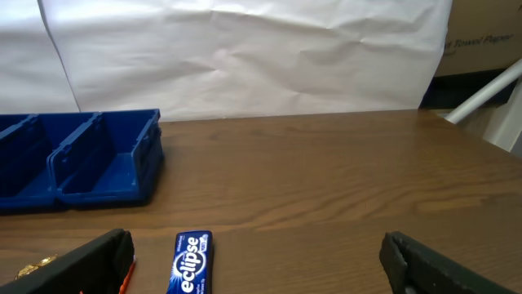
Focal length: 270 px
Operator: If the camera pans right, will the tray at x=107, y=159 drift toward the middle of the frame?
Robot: No.
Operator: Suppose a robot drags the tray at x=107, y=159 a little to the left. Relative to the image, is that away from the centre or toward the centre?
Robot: Away from the centre.
